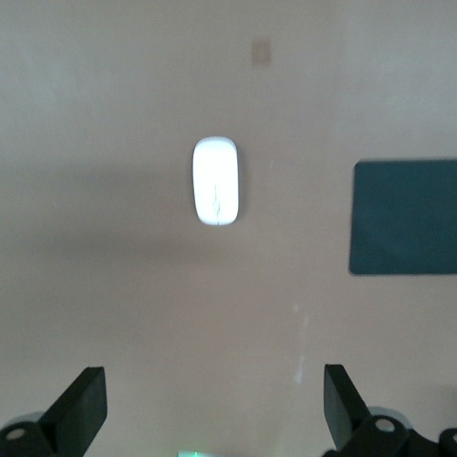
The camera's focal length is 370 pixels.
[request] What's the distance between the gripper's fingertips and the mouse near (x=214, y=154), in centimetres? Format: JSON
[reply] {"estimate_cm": 35.3}
